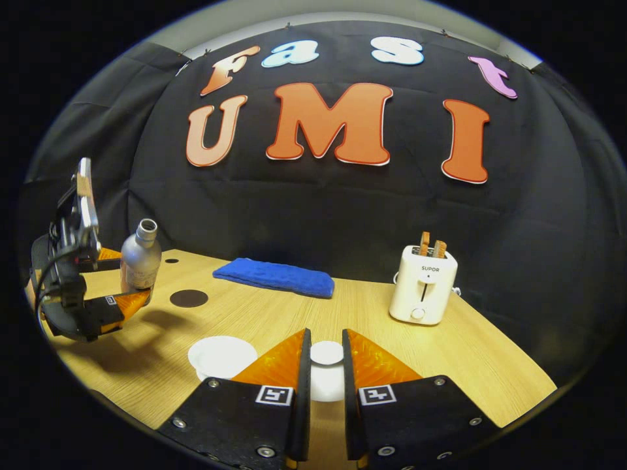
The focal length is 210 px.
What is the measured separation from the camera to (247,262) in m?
0.681

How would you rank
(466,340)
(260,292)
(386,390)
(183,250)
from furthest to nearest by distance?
1. (183,250)
2. (260,292)
3. (466,340)
4. (386,390)

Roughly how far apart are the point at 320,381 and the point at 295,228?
22.82 inches

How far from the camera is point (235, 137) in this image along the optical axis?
62.5 cm

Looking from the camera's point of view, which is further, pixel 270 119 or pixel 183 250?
pixel 183 250

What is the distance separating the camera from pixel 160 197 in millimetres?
766

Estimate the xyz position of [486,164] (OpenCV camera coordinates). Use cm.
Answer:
(47.6, -23.0, 39.7)

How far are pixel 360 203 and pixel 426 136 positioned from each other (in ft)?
0.970

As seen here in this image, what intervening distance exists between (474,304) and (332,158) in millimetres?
702

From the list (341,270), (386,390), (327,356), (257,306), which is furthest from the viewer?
(341,270)

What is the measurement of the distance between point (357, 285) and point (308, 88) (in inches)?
29.07

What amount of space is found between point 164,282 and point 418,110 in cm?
91.2

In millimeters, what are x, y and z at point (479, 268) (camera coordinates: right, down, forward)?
(503, 113, 482)

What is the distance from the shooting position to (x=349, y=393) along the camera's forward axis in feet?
0.222

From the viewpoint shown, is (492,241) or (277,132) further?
(277,132)

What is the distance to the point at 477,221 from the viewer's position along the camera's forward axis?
1.499 feet

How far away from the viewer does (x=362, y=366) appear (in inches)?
3.59

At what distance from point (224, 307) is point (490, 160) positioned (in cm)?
81.6

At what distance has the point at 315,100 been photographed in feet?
1.705

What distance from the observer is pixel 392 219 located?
55.9 cm

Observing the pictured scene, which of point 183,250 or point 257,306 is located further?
point 183,250

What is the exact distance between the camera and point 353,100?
19.12 inches

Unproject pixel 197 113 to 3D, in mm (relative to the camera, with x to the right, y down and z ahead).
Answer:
(-504, -590, 646)
